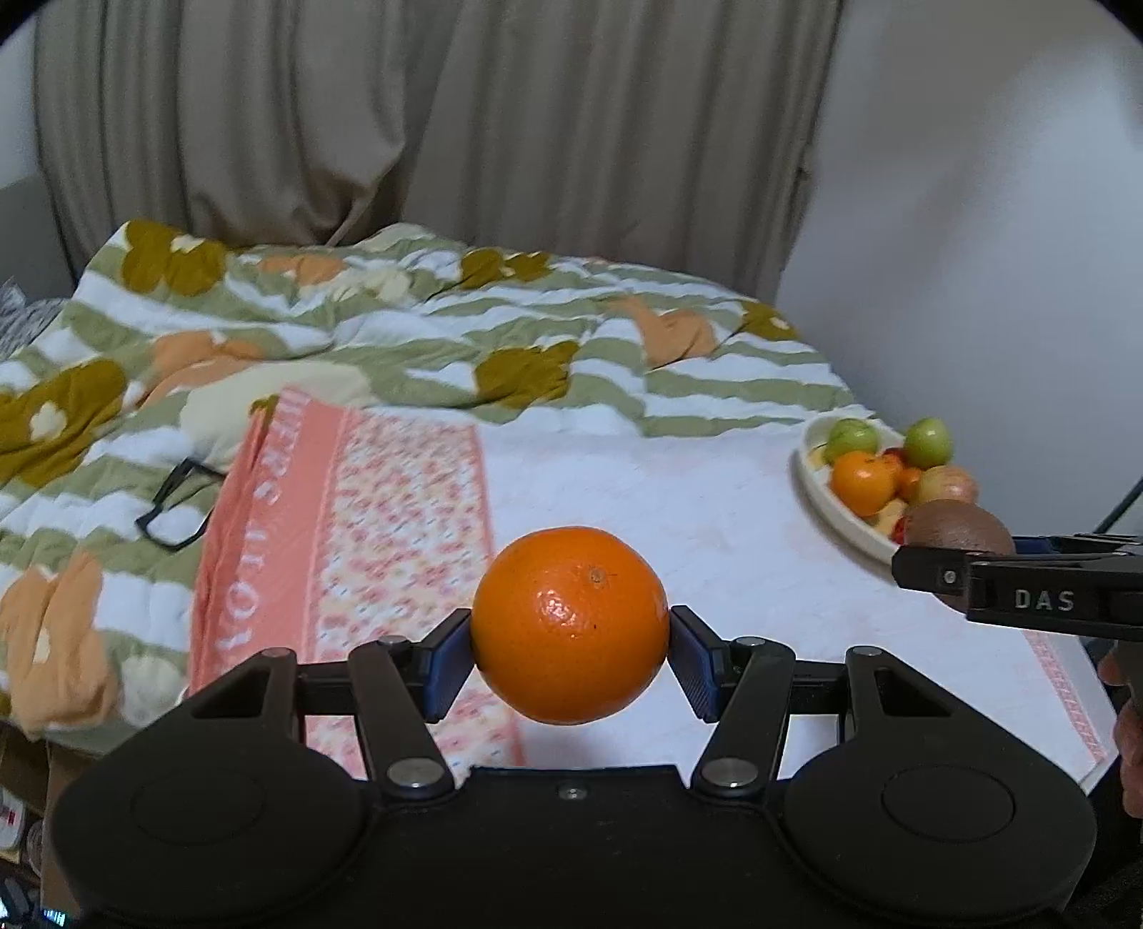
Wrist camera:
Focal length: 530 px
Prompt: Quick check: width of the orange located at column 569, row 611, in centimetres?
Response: 5.1 cm

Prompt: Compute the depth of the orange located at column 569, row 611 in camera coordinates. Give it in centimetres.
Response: 12.4 cm

